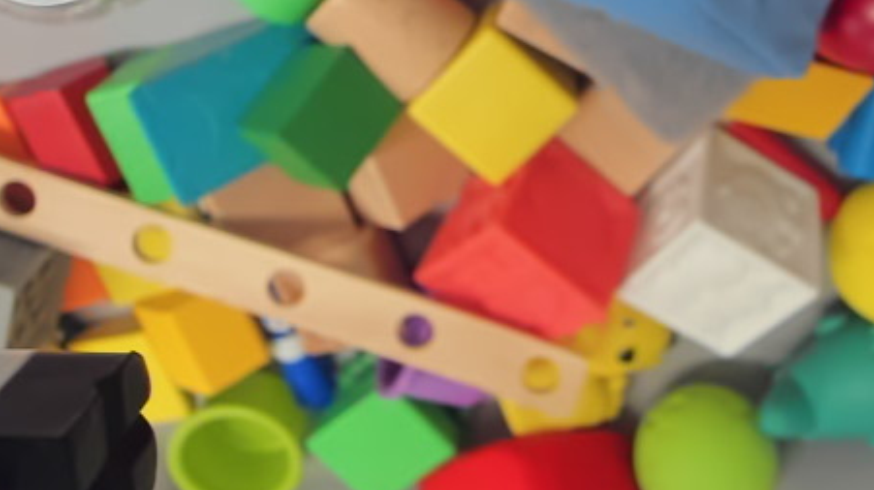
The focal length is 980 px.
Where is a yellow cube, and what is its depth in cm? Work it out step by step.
Location: (495, 97)
Opposite edges: (452, 154), (535, 56)
Apparent size = sqrt((535 - 452)^2 + (154 - 56)^2) = 128 px
True size ≈ 4.7 cm
Depth = focal length * true size / apparent size = 980 * 4.7 / 128 = 36.0 cm
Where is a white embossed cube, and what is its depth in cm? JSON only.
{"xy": [723, 241], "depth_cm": 34.7}
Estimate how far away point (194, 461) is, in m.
0.420
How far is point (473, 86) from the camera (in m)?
0.345
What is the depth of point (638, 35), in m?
0.309
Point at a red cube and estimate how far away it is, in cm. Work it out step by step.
Location: (530, 241)
Opposite edges: (495, 319), (583, 161)
Apparent size = sqrt((583 - 495)^2 + (319 - 161)^2) = 181 px
True size ≈ 6.8 cm
Depth = focal length * true size / apparent size = 980 * 6.8 / 181 = 36.8 cm
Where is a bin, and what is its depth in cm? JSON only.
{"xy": [181, 6], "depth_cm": 37.6}
